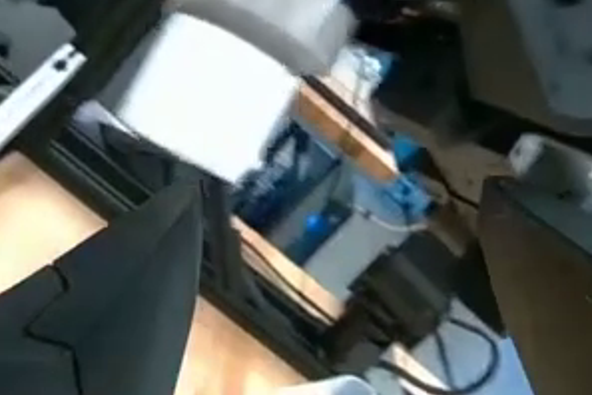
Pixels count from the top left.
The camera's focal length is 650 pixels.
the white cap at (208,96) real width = 25 millimeters.
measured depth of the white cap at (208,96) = 107 millimeters.
